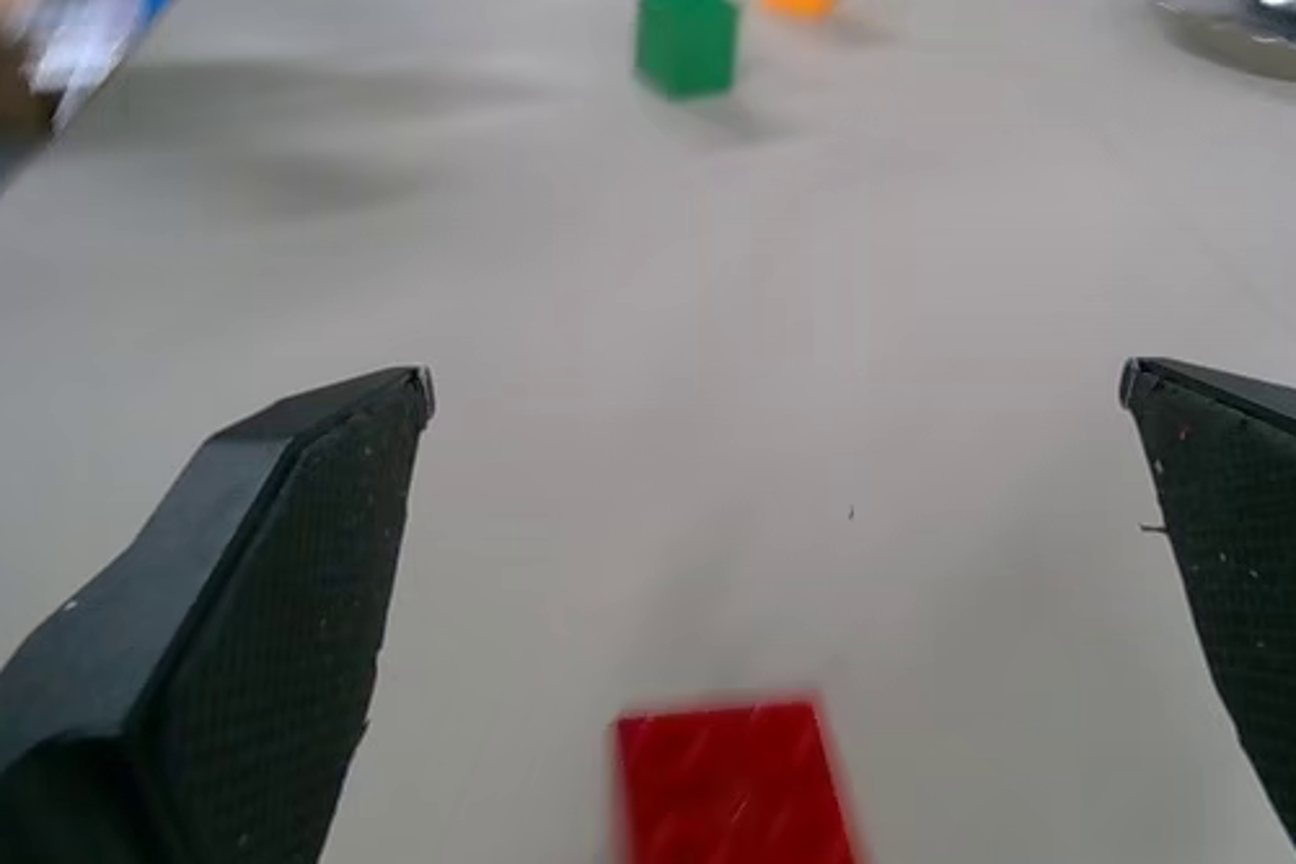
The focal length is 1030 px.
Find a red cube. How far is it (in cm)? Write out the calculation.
Location: (733, 818)
Endpoints: (620, 834), (847, 813)
Size in pixels = √((847 − 620)² + (834 − 813)²) = 228 px
Actual size ≈ 3.1 cm
Depth = focal length × actual size ÷ size in pixels = 1030 × 3.1 ÷ 228 = 14.0 cm
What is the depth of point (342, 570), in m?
0.08
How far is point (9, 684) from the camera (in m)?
0.06
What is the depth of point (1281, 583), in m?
0.08
